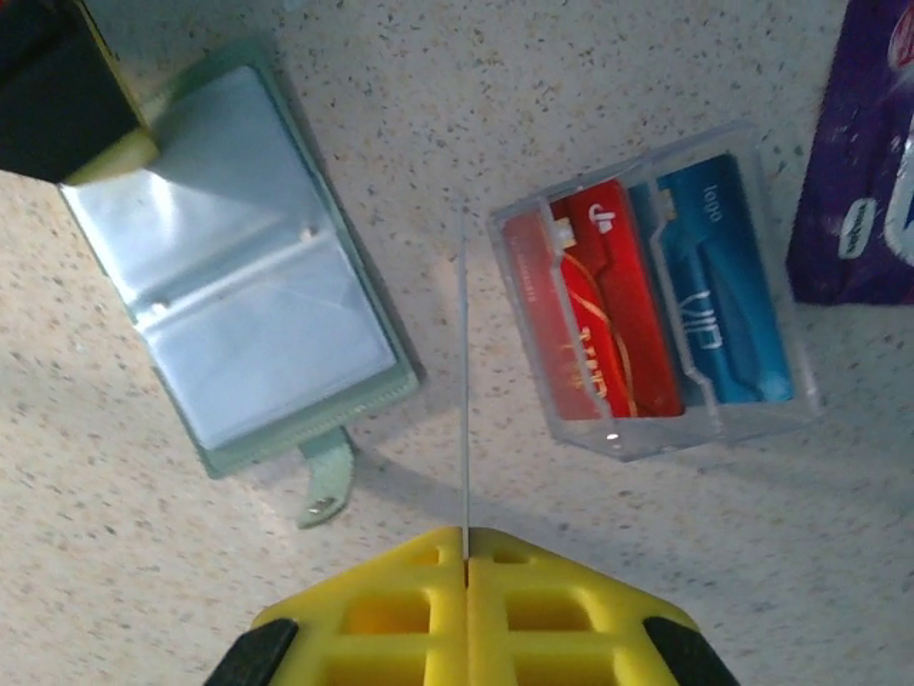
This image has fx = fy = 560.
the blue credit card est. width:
1 inch
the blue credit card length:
3 inches
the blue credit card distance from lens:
7 inches
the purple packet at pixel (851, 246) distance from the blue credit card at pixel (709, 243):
3 inches
